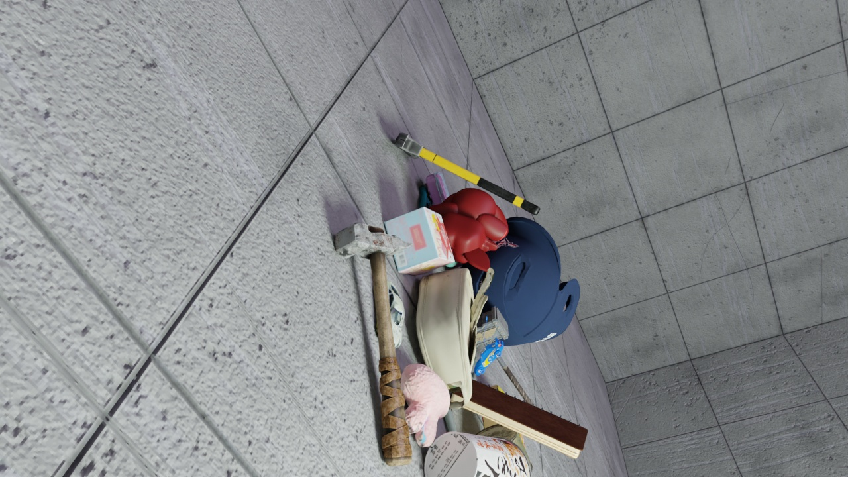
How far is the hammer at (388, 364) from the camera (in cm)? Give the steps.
Edges: (356, 223), (410, 463)
Real size across the line of sight ≈ 32.4 cm
Apparent size = sqrt((410 - 356)^2 + (463 - 223)^2) = 246 px
Focal length ≈ 610 px
Distance from the camera = focal length * real size / apparent size = 610 * 32.4 / 246 = 80.3 cm
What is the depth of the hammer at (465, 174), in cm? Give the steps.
Edges: (395, 137), (536, 214)
Real size across the line of sight ≈ 32.0 cm
Apparent size = sqrt((536 - 395)^2 + (214 - 137)^2) = 161 px
Distance from the camera = focal length * real size / apparent size = 610 * 32.0 / 161 = 121.2 cm
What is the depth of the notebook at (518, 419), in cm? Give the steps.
Edges: (471, 396), (584, 445)
Real size across the line of sight ≈ 21.5 cm
Apparent size = sqrt((584 - 471)^2 + (445 - 396)^2) = 123 px
Distance from the camera = focal length * real size / apparent size = 610 * 21.5 / 123 = 106.6 cm
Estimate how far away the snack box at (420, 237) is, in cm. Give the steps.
Edges: (409, 211), (428, 271)
Real size across the line of sight ≈ 10.7 cm
Apparent size = sqrt((428 - 409)^2 + (271 - 211)^2) = 63 px
Distance from the camera = focal length * real size / apparent size = 610 * 10.7 / 63 = 103.6 cm
